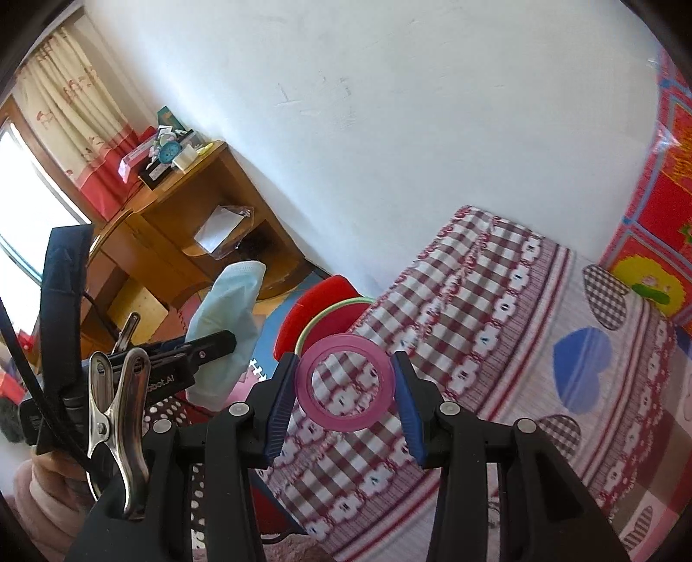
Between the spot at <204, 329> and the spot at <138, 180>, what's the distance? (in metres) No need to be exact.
1.75 m

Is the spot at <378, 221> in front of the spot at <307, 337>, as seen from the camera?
yes

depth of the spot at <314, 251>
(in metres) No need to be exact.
1.07 m

